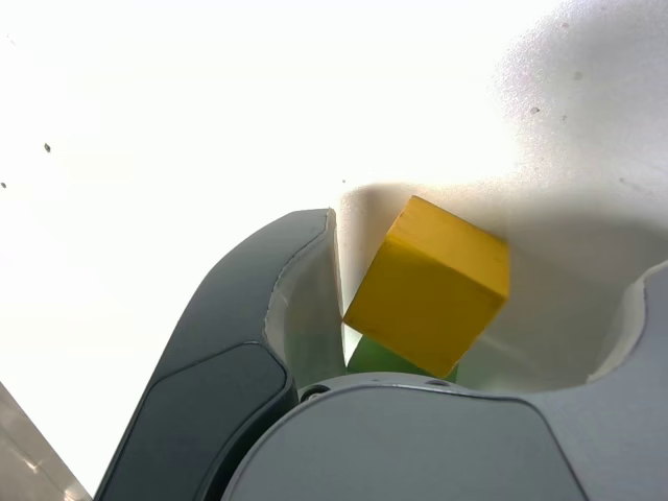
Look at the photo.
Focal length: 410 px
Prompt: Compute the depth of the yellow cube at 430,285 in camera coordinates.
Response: 12 centimetres

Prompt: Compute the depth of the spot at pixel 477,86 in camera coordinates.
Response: 13 centimetres

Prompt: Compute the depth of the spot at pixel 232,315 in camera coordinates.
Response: 8 centimetres

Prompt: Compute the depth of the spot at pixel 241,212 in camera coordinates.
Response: 19 centimetres

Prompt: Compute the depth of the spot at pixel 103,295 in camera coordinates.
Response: 26 centimetres

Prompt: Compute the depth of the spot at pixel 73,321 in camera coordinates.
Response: 29 centimetres

